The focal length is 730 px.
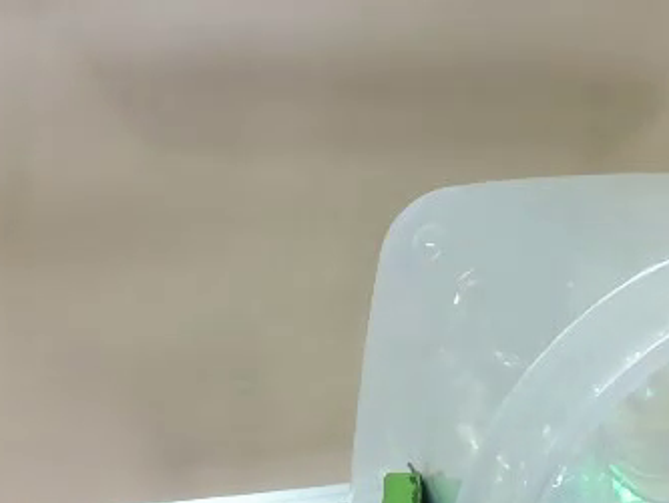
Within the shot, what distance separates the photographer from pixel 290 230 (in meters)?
0.381

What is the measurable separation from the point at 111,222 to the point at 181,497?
6.96 inches

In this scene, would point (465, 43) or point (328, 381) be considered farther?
point (328, 381)

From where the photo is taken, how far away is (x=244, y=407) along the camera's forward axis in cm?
40.8

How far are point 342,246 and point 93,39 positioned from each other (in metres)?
0.170

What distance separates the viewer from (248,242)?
1.229 feet

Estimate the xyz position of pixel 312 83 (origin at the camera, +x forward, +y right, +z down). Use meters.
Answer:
(0.357, -0.012, -0.084)

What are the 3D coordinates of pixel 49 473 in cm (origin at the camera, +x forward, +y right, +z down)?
(37.7, -16.3, 12.1)

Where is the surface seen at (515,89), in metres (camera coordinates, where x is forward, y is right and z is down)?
(0.397, 0.100, -0.093)

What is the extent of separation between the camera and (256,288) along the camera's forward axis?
0.386 meters

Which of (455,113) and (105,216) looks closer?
(105,216)

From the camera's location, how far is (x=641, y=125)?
1.440 feet

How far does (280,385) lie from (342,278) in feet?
0.235

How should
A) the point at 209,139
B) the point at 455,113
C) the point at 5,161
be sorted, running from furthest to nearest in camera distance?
the point at 455,113 > the point at 209,139 > the point at 5,161

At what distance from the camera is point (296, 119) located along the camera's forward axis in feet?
1.184

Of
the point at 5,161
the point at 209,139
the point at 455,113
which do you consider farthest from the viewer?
the point at 455,113

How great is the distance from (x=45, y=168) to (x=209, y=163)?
0.263ft

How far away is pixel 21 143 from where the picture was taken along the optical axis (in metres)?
0.316

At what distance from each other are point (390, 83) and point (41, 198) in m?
0.183

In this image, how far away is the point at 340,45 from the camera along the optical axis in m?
0.355

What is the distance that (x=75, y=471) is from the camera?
38.3 cm

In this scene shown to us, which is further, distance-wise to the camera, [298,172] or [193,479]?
[193,479]

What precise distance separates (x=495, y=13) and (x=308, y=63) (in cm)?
10.8
